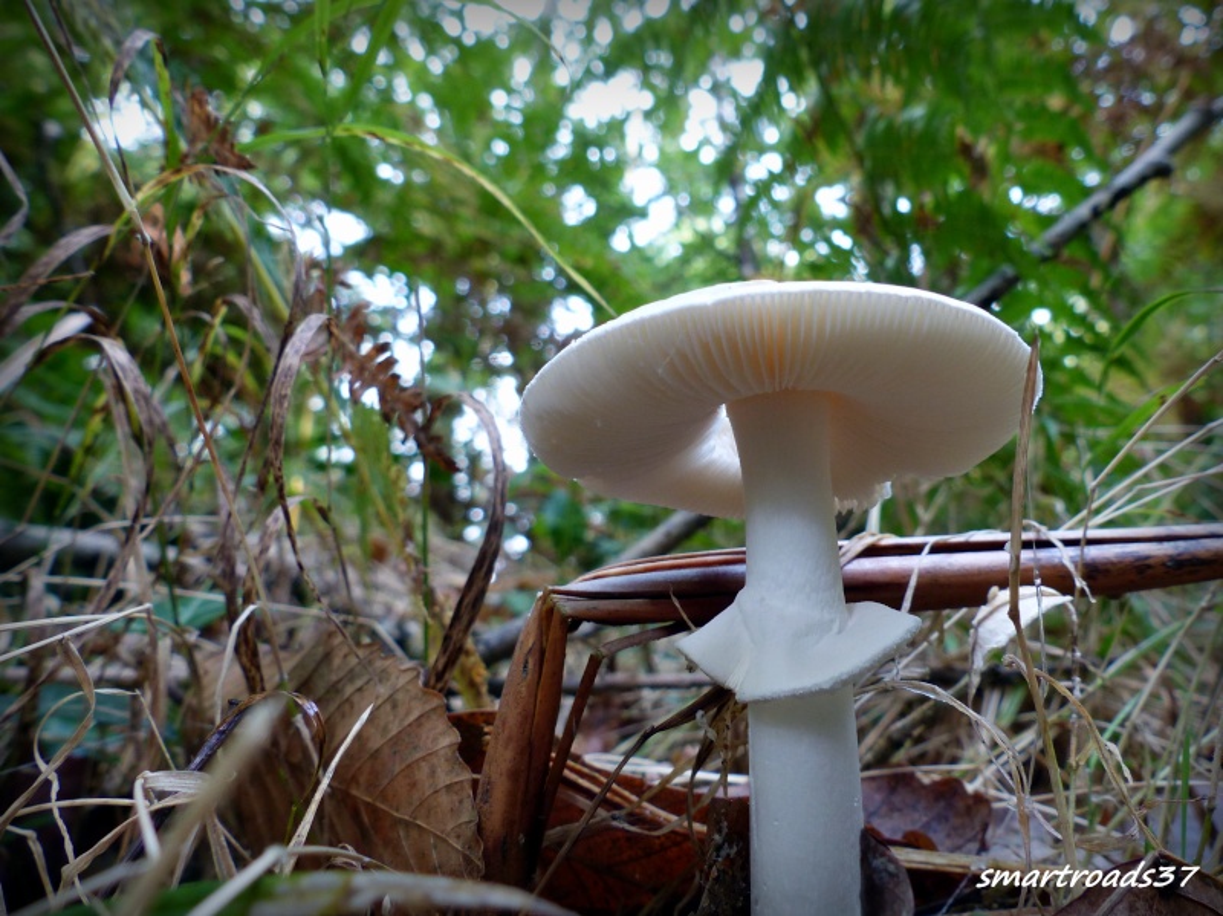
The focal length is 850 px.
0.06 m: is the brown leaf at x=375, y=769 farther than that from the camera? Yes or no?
yes

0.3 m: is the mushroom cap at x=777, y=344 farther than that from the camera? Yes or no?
no

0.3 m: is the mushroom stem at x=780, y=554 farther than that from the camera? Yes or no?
no

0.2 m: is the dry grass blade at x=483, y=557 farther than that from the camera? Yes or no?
no

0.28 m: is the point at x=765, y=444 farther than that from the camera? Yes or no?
no

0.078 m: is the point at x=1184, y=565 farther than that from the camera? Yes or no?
yes

